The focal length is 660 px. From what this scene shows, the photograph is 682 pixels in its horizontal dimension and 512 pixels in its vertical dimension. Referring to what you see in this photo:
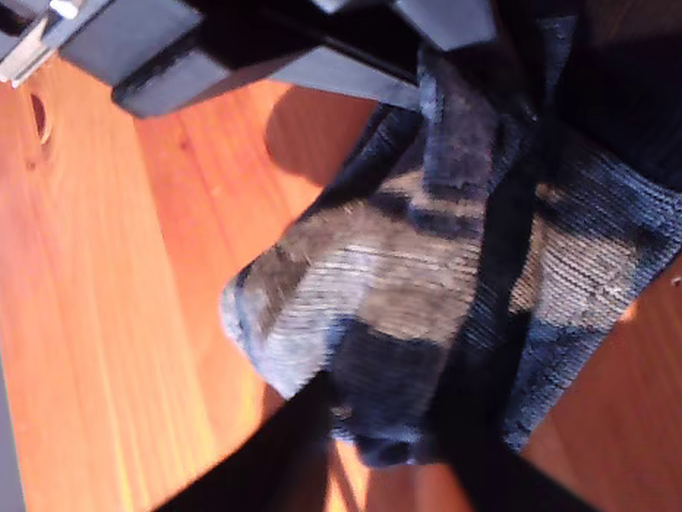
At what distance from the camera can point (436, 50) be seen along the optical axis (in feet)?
0.396

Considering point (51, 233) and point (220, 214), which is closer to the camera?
point (220, 214)

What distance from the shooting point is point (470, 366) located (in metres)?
0.130

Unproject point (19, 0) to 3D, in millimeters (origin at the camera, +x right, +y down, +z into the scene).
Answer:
(-46, -37, 96)

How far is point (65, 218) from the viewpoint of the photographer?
22.4 cm

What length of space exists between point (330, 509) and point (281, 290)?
0.219 feet

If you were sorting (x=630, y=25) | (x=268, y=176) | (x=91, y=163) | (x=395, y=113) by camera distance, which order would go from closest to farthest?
(x=630, y=25) → (x=395, y=113) → (x=268, y=176) → (x=91, y=163)

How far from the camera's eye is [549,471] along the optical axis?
5.59 inches

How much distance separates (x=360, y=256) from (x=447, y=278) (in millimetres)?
17

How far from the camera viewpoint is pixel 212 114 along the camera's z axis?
193mm

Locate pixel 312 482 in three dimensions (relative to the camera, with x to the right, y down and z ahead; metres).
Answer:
(-0.005, 0.037, 0.111)

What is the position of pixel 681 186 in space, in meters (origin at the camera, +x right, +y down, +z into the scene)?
(0.060, -0.012, 0.118)

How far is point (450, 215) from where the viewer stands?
4.66 inches

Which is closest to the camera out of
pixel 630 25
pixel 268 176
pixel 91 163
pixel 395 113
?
pixel 630 25

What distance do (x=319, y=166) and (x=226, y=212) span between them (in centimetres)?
3.3

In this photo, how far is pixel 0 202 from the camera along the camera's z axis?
0.793 ft

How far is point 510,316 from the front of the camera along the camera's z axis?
5.15 inches

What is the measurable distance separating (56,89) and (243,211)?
0.304ft

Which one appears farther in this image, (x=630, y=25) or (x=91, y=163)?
(x=91, y=163)

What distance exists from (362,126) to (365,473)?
3.38 inches

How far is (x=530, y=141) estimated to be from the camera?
0.416ft

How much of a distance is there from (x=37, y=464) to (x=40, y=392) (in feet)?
0.076

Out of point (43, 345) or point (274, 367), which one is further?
point (43, 345)
